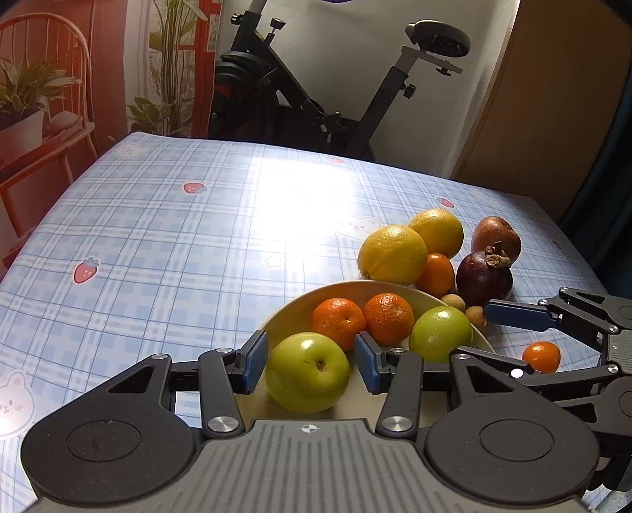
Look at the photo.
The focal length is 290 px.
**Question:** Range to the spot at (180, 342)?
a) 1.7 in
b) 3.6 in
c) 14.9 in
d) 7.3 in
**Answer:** d

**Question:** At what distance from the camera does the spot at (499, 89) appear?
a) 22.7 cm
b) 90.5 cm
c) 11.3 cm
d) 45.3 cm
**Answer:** d

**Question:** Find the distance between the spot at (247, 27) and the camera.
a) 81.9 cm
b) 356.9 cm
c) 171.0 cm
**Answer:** a

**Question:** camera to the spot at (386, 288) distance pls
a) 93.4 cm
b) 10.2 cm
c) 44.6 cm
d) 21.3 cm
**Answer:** d

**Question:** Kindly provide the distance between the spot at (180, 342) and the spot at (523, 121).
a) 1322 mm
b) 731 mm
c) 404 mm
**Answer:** b

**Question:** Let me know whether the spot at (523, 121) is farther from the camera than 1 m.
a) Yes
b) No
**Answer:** b

